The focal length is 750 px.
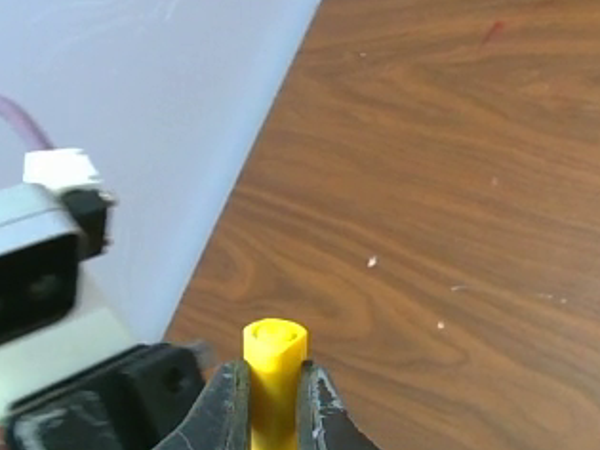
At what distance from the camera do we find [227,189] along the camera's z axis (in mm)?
753

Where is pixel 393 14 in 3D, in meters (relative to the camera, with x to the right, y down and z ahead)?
(0.079, -0.179, 0.660)

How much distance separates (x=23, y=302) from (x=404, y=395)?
332 millimetres

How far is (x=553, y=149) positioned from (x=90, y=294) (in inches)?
13.54

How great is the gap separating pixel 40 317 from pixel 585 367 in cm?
30.7

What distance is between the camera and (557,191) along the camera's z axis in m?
0.470

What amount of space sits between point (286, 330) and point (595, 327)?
0.323 metres

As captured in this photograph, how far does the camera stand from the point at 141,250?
74.0 centimetres

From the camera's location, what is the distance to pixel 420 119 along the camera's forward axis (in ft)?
1.918

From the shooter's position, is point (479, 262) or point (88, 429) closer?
point (88, 429)

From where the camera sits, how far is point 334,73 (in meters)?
0.689

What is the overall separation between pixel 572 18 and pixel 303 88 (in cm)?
26.9

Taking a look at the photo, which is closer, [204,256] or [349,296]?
[349,296]

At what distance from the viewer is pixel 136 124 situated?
71.0 cm

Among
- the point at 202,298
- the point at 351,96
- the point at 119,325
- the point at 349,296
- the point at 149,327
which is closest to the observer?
the point at 119,325

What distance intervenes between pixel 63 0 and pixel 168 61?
0.355ft

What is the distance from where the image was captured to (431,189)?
548 mm

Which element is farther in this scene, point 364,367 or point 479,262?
point 364,367

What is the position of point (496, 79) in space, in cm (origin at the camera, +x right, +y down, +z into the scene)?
(13.8, -10.2, 54.4)

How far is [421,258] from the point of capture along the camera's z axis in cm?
53.0

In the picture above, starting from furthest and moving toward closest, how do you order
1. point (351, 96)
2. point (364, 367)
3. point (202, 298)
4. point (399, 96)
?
point (202, 298), point (351, 96), point (399, 96), point (364, 367)

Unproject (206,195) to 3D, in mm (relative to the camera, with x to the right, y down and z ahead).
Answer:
(-94, -29, 757)

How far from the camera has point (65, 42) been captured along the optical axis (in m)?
0.660
